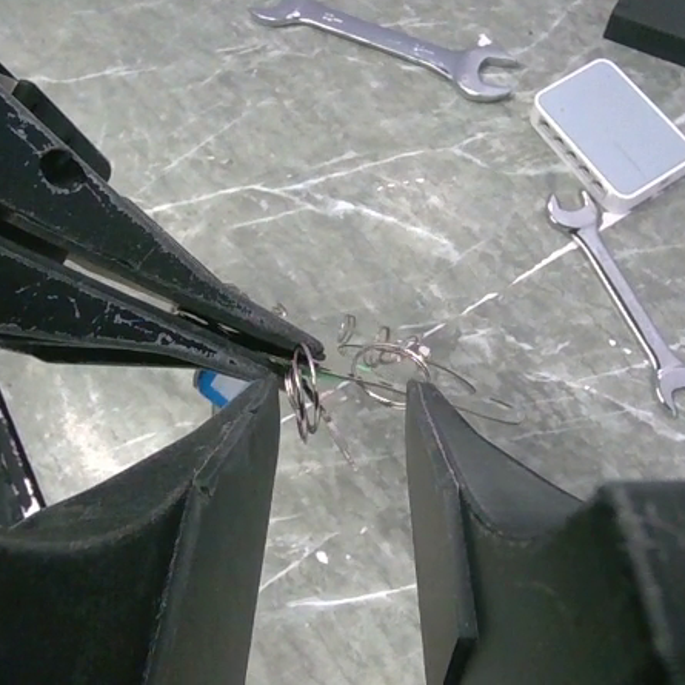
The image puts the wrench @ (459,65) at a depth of 511 millimetres.
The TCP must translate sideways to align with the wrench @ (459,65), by 73 millimetres right.
